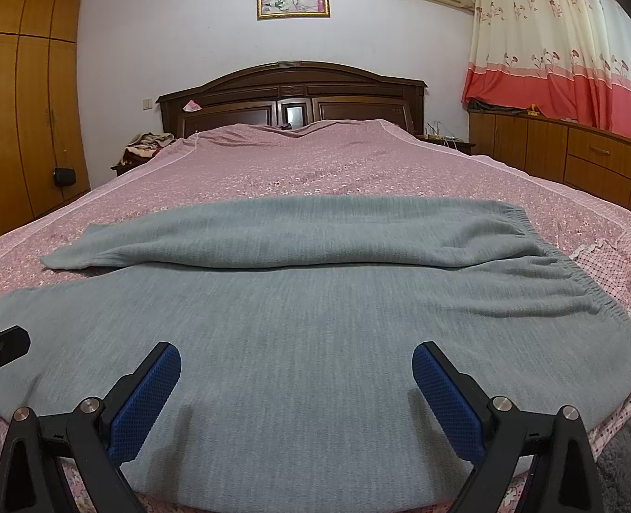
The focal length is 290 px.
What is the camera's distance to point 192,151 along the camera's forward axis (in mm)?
1393

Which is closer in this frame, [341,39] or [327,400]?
[327,400]

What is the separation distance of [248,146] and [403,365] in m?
1.311

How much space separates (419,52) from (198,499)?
2431 mm

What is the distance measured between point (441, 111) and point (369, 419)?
233.2cm

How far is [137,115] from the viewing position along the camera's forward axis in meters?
1.784

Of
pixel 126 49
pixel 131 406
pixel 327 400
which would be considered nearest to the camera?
pixel 131 406

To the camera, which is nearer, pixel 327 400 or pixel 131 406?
pixel 131 406

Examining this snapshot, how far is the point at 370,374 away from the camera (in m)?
0.139

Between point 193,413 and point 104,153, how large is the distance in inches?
105.36

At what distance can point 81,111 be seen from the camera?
1665 millimetres

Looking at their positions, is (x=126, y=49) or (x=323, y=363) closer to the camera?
(x=323, y=363)

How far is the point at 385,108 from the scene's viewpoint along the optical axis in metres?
1.826

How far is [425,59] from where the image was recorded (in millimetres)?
1682

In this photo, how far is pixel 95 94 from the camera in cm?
162.9

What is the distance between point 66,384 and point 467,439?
21.1 centimetres

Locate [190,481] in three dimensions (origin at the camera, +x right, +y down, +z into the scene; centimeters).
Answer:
(-5.0, 9.2, 8.1)

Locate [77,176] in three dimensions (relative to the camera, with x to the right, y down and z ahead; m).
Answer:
(-2.045, -0.714, 1.776)

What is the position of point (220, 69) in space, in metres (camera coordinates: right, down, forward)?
(-0.672, -1.380, 1.694)

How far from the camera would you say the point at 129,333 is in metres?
0.164

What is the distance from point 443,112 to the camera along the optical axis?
186.8 centimetres

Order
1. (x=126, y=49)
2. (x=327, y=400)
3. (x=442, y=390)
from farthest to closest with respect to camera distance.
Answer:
(x=126, y=49)
(x=327, y=400)
(x=442, y=390)

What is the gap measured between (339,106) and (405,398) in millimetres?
2036
